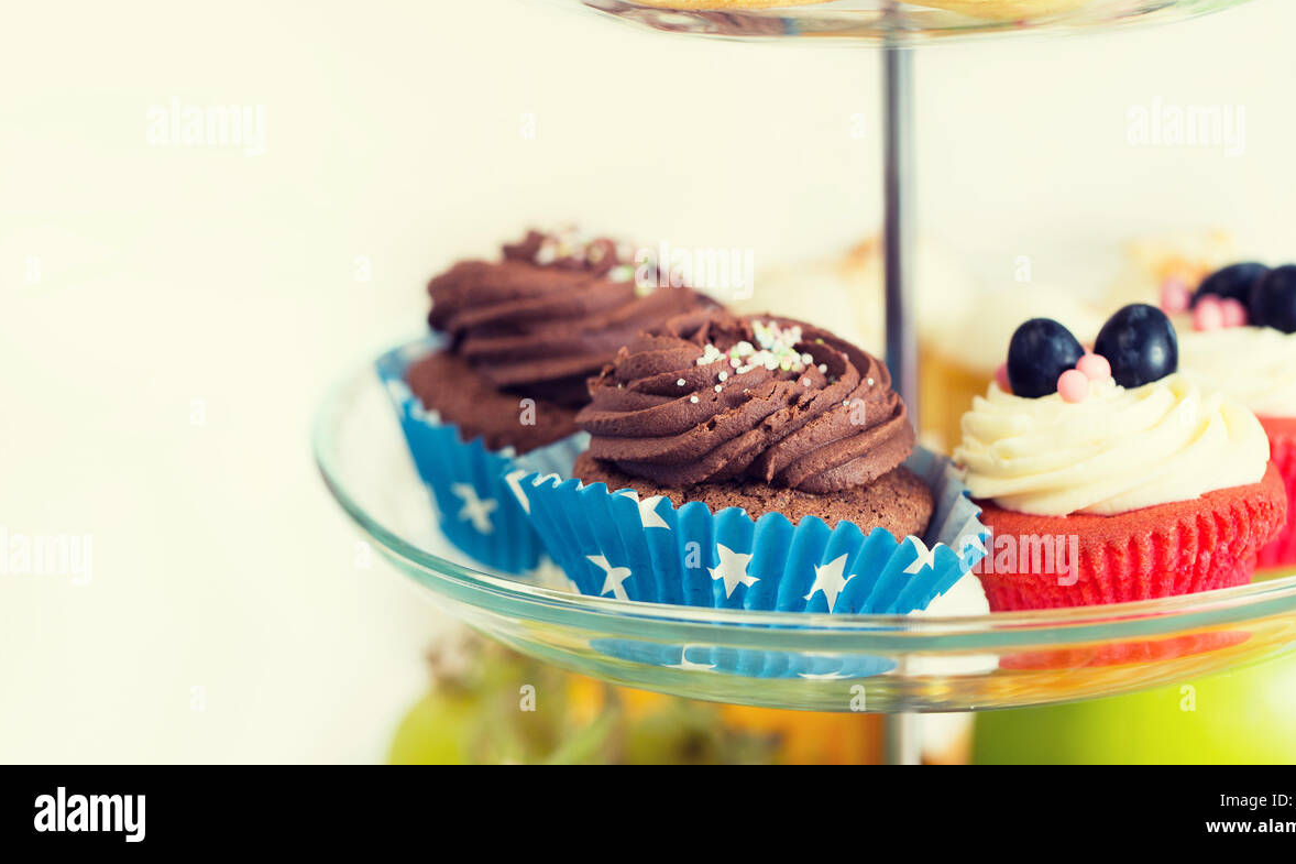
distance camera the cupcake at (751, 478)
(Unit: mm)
356
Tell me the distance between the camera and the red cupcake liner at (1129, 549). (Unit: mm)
360
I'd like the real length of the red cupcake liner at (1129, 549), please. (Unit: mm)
54
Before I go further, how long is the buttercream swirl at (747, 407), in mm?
55
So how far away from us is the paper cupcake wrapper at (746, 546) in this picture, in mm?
351
